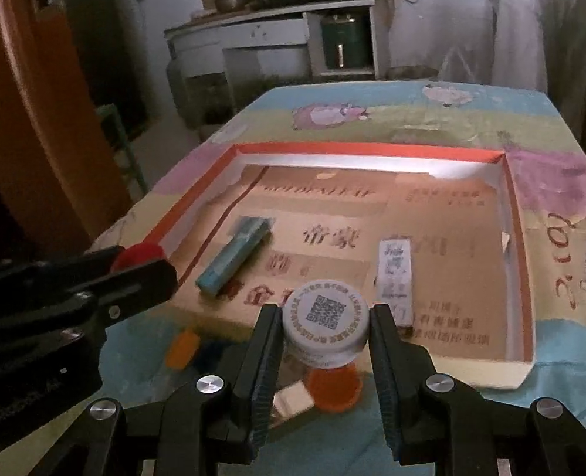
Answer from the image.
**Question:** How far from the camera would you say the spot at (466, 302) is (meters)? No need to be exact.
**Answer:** 0.22

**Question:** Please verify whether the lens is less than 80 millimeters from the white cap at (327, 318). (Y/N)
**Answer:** N

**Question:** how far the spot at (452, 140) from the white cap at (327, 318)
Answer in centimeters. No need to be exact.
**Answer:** 36

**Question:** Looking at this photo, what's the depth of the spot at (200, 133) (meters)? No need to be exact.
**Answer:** 2.22

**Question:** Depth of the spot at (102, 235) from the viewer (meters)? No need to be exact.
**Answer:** 0.37

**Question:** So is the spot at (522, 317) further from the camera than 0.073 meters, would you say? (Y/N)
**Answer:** Y

